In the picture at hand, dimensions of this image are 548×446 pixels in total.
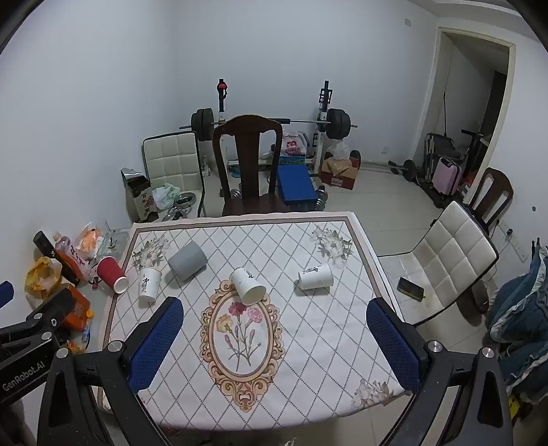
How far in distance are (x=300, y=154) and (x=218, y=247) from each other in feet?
5.51

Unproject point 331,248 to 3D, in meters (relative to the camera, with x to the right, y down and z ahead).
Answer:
(0.199, 0.088, 0.741)

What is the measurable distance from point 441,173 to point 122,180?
3224mm

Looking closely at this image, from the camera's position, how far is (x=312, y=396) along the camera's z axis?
395 millimetres

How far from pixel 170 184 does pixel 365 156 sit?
7.908 feet

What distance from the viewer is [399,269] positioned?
3.397 feet

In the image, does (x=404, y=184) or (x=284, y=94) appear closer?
(x=284, y=94)

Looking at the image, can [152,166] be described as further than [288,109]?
No

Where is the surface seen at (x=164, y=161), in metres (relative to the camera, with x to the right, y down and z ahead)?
(-0.764, -0.439, 1.365)

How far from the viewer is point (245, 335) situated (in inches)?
20.22

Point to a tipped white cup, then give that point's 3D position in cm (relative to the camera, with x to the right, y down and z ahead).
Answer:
[249, 285], at (-6.5, 16.1, 55.0)

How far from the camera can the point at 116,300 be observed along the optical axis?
545mm

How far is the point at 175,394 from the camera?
14.76 inches

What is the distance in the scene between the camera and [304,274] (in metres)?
0.60

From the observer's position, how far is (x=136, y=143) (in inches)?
47.29

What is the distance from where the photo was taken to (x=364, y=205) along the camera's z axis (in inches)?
83.15

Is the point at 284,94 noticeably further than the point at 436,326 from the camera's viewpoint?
Yes

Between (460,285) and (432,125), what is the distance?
8.700 ft
